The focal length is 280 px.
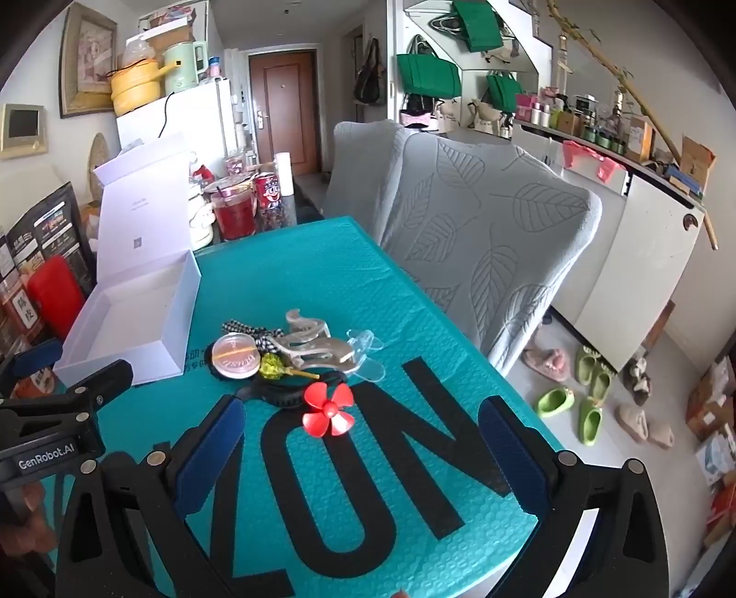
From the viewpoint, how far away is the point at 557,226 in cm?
32.4

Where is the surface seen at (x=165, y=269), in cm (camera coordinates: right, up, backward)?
(-34.3, 7.8, -40.6)

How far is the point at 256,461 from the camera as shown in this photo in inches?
8.56

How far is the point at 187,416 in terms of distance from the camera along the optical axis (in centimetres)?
24.6

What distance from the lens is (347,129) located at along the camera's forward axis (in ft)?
2.98

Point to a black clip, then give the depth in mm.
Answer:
(281, 396), 249 mm

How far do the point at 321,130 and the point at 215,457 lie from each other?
4.12m

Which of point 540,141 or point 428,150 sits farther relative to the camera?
point 540,141

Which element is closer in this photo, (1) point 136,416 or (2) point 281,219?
(1) point 136,416

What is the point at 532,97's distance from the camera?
1011mm

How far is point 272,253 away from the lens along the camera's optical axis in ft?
1.56

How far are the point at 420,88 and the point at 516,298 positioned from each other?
173.4cm

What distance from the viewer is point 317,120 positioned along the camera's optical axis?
10.741ft

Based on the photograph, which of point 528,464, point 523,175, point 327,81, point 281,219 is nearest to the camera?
point 528,464

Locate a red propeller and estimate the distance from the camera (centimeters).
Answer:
(330, 409), 23.4 centimeters

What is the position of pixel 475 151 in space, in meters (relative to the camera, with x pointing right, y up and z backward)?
(0.228, 0.326, -0.467)

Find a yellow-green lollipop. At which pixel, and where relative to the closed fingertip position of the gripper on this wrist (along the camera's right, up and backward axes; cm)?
(273,365), offset (-9.1, -1.6, -14.6)

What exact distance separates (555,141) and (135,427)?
5.726 ft

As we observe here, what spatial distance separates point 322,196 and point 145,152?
284.6 centimetres

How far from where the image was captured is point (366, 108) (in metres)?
2.06

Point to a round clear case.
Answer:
[235, 354]

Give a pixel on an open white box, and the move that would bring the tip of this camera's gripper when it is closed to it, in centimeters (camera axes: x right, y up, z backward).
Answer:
(134, 312), offset (-39.4, 3.8, -24.4)
